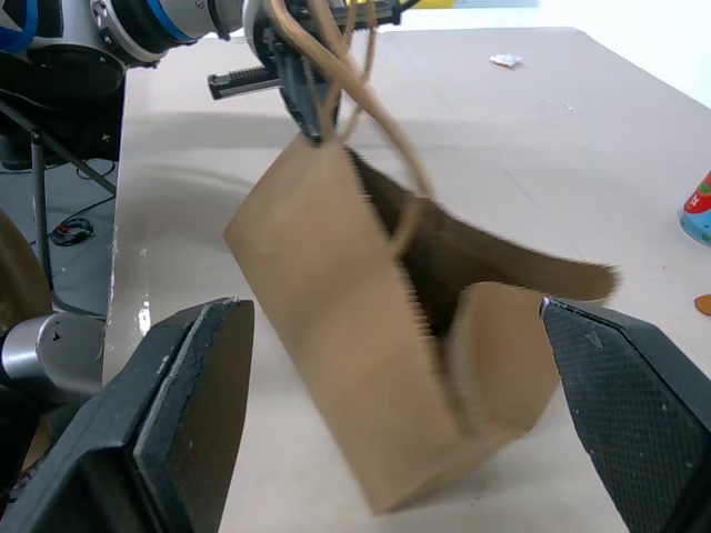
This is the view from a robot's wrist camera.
Q: Estimate the distance from the camera to the spot at pixel [641, 371]. Give it in inches.
A: about 2.6 inches
Q: Between the spot at pixel [58, 21] and the spot at pixel [133, 38], how far is it? Give it in inches.
A: about 1.8 inches
Q: Let me know the depth of the spot at pixel [123, 31]. Give it in inches.
A: about 11.9 inches
Q: please estimate depth for the spot at pixel [298, 99]
Give it in inches.
A: about 9.3 inches
Q: Out of the spot at pixel [262, 211] and the spot at pixel [604, 443], which one is the farther away?
A: the spot at pixel [262, 211]
Q: Give the depth of the spot at pixel [133, 38] relative to the camera. Give it in inches.
A: about 12.1 inches
Q: Between the spot at pixel [641, 371] and the spot at pixel [123, 31], what's the distance? Give it in inches.
A: about 14.1 inches
Q: What's the range from the camera to the spot at pixel [58, 21]? Give it in inches.
A: about 11.6 inches
